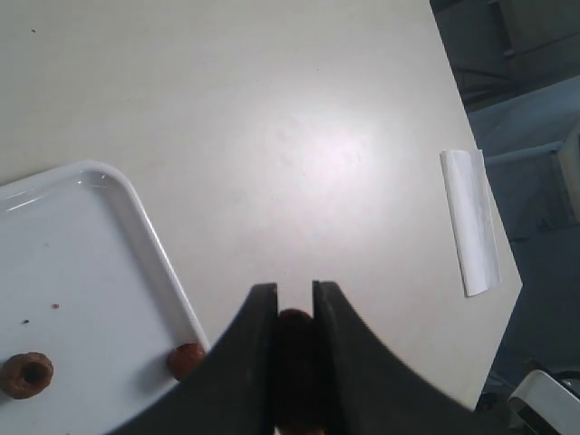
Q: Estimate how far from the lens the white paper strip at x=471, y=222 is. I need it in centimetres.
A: Approximately 75.8 centimetres.
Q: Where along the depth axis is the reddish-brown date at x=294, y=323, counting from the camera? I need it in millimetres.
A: 113 millimetres.
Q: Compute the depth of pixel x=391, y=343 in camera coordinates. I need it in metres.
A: Depth: 0.529 metres.
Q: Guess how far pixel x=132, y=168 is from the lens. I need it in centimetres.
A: 32.6 centimetres, roughly.
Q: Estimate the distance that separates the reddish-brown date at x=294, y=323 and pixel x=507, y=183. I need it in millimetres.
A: Looks like 2089 millimetres.
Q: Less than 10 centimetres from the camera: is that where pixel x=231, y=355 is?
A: Yep.
